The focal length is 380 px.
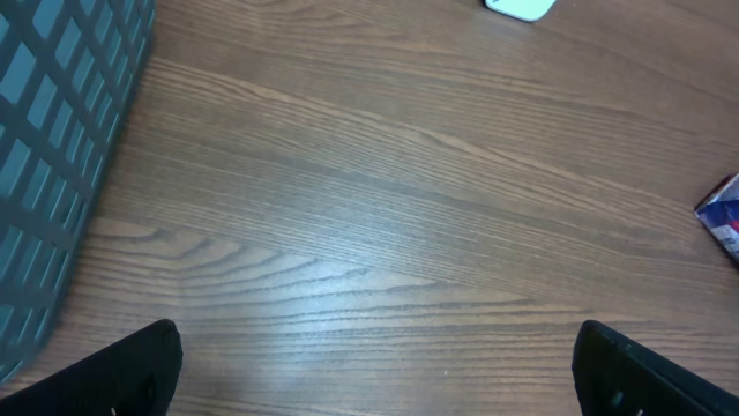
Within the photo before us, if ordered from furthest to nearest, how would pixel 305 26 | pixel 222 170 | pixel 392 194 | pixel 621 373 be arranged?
pixel 305 26, pixel 392 194, pixel 222 170, pixel 621 373

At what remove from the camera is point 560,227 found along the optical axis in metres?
0.424

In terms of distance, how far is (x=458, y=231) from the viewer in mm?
386

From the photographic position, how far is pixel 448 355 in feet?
1.141

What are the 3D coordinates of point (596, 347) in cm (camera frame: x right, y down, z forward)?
(4.9, 3.0, 8.1)

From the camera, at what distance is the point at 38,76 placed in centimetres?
18.3

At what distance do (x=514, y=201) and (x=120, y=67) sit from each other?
385 mm

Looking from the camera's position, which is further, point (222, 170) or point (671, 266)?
point (671, 266)

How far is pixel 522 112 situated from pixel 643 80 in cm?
24.0

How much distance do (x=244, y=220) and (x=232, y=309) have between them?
7.6 cm

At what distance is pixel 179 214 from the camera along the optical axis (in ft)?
1.043

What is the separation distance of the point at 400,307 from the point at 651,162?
16.16 inches

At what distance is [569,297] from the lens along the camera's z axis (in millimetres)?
401

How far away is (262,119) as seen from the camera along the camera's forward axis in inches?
14.31

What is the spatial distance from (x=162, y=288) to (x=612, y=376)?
12.32 inches

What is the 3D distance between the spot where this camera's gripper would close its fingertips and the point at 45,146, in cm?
21.8

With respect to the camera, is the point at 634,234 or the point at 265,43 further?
the point at 634,234

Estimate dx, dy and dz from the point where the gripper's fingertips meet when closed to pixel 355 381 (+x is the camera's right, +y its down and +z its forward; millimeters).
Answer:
(-13, 114, 223)

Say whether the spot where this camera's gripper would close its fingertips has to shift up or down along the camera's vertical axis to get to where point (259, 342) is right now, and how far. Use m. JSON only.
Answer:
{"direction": "down", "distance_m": 0.076}

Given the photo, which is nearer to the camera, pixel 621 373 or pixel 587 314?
pixel 621 373

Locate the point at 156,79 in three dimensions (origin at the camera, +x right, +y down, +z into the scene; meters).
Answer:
(-0.200, -0.121, 0.346)

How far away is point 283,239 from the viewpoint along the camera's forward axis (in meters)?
0.335

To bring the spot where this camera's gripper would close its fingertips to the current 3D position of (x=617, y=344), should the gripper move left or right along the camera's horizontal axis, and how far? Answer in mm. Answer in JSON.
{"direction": "right", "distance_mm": 51}

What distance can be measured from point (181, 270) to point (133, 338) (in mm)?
248

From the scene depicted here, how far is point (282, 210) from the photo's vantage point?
343 mm

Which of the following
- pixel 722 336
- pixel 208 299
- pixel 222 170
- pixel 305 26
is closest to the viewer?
pixel 208 299

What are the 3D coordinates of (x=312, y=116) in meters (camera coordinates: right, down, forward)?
(-0.059, -0.094, 0.379)
